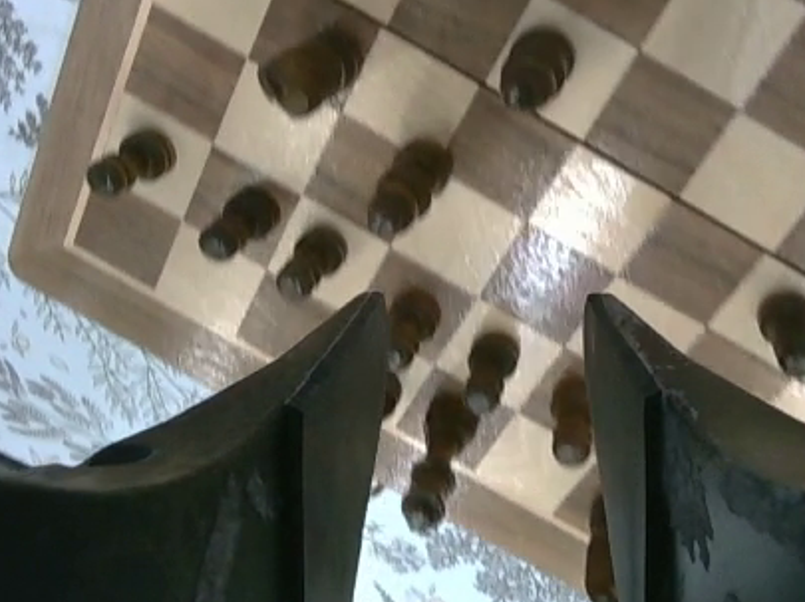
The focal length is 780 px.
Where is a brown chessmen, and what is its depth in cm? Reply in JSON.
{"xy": [148, 155], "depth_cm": 22.7}
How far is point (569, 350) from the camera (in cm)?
23.9
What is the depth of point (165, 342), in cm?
26.6
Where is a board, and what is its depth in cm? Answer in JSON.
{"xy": [762, 128], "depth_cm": 20.4}
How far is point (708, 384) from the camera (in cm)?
9.7
